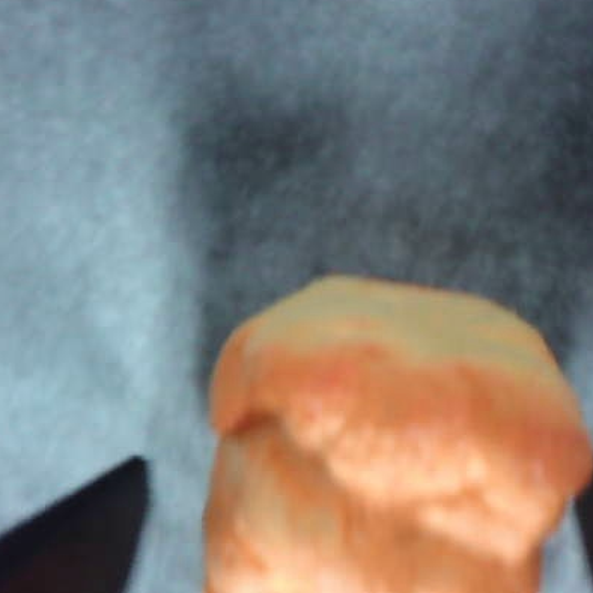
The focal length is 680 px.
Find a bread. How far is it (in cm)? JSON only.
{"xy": [404, 453], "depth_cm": 9.1}
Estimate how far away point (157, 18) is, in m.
0.110
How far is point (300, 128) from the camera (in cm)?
11.5
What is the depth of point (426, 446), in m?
0.091
